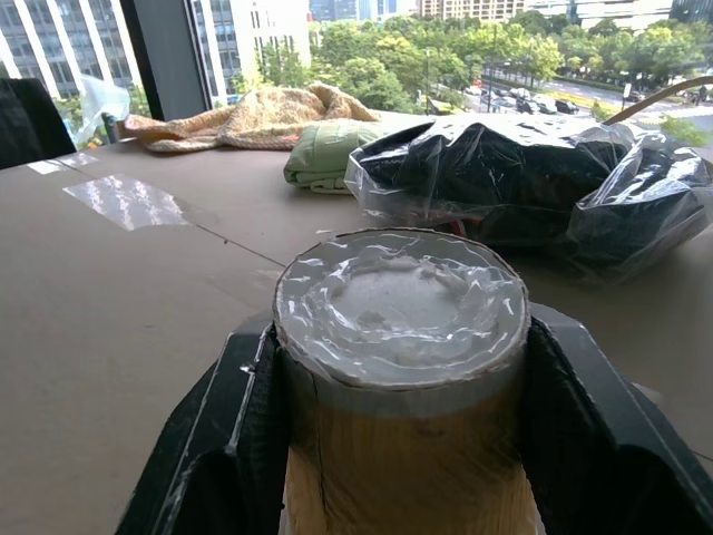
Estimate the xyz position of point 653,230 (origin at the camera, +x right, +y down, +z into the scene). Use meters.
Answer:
(0.139, -0.018, 0.199)

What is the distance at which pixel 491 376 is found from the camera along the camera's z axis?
0.070 meters

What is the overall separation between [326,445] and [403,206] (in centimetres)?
19.8

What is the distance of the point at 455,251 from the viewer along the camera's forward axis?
9.9 cm

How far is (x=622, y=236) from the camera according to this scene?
0.207 m

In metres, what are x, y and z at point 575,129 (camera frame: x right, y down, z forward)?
(0.121, -0.075, 0.234)

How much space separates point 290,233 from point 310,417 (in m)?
0.240

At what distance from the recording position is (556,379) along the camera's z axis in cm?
6.8

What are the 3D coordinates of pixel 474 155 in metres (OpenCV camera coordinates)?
(0.068, -0.063, 0.243)

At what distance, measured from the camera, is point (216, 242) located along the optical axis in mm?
300

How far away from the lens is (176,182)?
0.420 metres

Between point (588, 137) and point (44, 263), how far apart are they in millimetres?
336

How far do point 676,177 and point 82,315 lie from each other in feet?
0.971

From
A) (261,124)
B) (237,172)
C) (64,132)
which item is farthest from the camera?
(64,132)

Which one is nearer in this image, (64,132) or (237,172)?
(237,172)

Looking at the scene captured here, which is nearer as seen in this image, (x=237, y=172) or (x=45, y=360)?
(x=45, y=360)

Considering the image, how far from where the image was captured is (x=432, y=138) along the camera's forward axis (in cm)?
25.9

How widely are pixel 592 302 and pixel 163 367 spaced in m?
0.210

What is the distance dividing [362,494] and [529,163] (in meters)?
0.198

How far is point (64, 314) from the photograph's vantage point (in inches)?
9.03

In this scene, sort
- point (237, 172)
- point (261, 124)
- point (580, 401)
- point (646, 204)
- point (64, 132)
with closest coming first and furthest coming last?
1. point (580, 401)
2. point (646, 204)
3. point (237, 172)
4. point (261, 124)
5. point (64, 132)

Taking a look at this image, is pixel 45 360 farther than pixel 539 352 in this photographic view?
Yes

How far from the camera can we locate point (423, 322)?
81 mm
